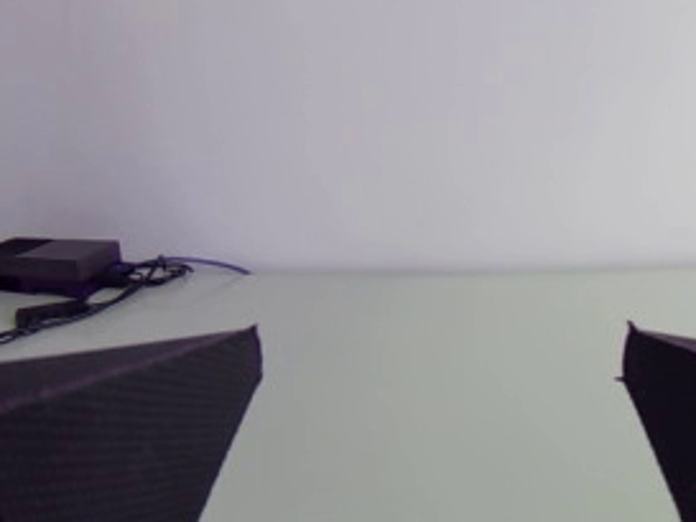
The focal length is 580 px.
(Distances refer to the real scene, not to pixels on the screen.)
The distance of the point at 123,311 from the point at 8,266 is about twenty-three centimetres.
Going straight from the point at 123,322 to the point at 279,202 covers twenty-eight centimetres.
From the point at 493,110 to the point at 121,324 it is fifty-five centimetres.
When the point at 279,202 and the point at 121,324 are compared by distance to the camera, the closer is the point at 121,324.
